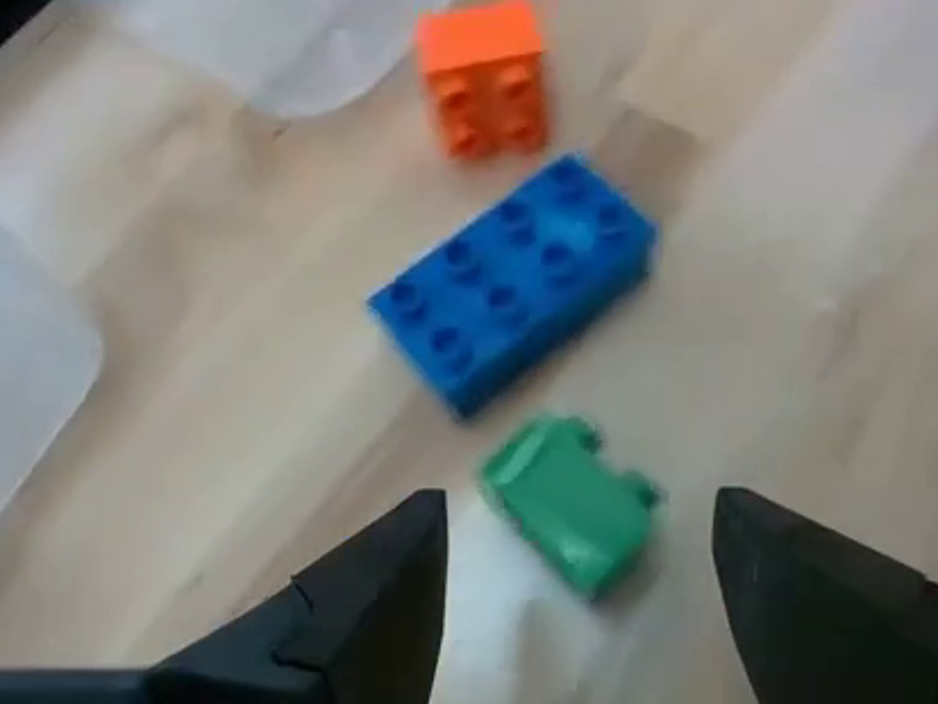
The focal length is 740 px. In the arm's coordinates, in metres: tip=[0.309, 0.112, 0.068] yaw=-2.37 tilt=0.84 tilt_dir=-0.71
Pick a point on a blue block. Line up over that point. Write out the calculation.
Blue block: pixel (516, 278)
Spot straight below the gripper: (583, 578)
Offset right in the image ≈ -0.012 m
Offset up in the image ≈ 0.071 m
Image right, in the arm's axes = (cos(yaw), sin(yaw)) = (cos(-2.37), sin(-2.37)) = (-0.717, -0.697)
Image up, in the arm's axes = (-sin(yaw), cos(yaw)) = (0.697, -0.717)
Move = offset right × image right + offset up × image up = -0.012 × (-0.717, -0.697) + 0.071 × (0.697, -0.717) = (0.058, -0.043) m
Goal = tip + move = (0.309, 0.112) + (0.058, -0.043) = (0.367, 0.069) m
Distance to move = √(0.058² + (-0.043)²) = 0.072 m
Lined up before the move (within 0.02 m)? 0.072 ≥ 0.02, so no
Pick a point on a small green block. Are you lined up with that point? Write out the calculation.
Small green block: pixel (568, 509)
Spot straight below the gripper: (583, 578)
Offset right in the image ≈ -0.002 m
Offset up in the image ≈ 0.013 m
Image right, in the arm's axes = (cos(yaw), sin(yaw)) = (cos(-2.37), sin(-2.37)) = (-0.717, -0.697)
Image up, in the arm's axes = (-sin(yaw), cos(yaw)) = (0.697, -0.717)
Move = offset right × image right + offset up × image up = -0.002 × (-0.717, -0.697) + 0.013 × (0.697, -0.717) = (0.010, -0.008) m
Goal = tip + move = (0.309, 0.112) + (0.010, -0.008) = (0.319, 0.104) m
Distance to move = √(0.010² + (-0.008)²) = 0.013 m
Lined up (within 0.02 m)? 0.013 < 0.02, so yes
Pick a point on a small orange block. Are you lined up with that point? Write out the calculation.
Small orange block: pixel (484, 73)
Spot straight below the gripper: (583, 578)
Offset right in the image ≈ -0.019 m
Offset up in the image ≈ 0.124 m
Image right, in the arm's axes = (cos(yaw), sin(yaw)) = (cos(-2.37), sin(-2.37)) = (-0.717, -0.697)
Image up, in the arm's axes = (-sin(yaw), cos(yaw)) = (0.697, -0.717)
Move = offset right × image right + offset up × image up = -0.019 × (-0.717, -0.697) + 0.124 × (0.697, -0.717) = (0.100, -0.076) m
Goal = tip + move = (0.309, 0.112) + (0.100, -0.076) = (0.409, 0.036) m
Distance to move = √(0.100² + (-0.076)²) = 0.126 m
Lined up (within 0.02 m)? 0.126 ≥ 0.02, so no
